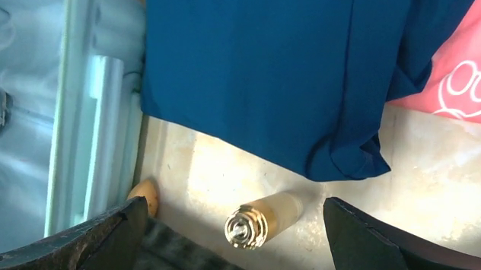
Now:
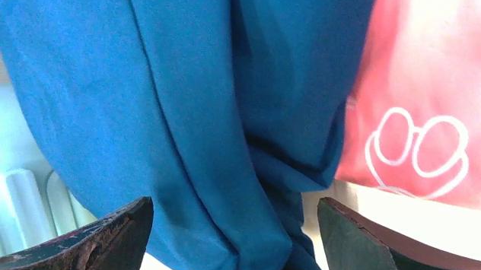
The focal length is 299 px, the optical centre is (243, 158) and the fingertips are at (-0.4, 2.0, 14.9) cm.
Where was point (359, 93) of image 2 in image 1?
[446, 51]
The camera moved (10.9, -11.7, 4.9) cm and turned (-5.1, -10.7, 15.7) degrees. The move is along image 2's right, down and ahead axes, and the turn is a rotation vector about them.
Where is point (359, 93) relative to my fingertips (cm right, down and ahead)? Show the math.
In image 1: (446, 51)
Lens distortion: small
Corrected for the turn = (446, 51) rotated by (5.1, 10.7, -15.7) degrees = (502, -72)
Disparity in y = -72 - 93 = -165 px
Pixels from centre = -72 - 158 = -230 px
Depth = (focal length * move down - pixels from centre * move ahead) / disparity = (299 * (-11.7) - (-230) * 4.9) / (-165) = (-3498.3 - (-1127)) / (-165) = -2371.3 / (-165) = 14.4 cm
Right of the camera = (x - centre x) * depth / focal length = (359 - 243) * 14.4 / 299 = 5.6 cm
Down from the camera = (y - centre y) * depth / focal length = (93 - 158) * 14.4 / 299 = -3.1 cm
From the fingertips = (right, down, depth) - fingertips = (5.6, -3.1, 14.4) - (-0.4, 2.0, 14.9) = (6.0, -5.1, -0.5) cm
Between the fingers? no
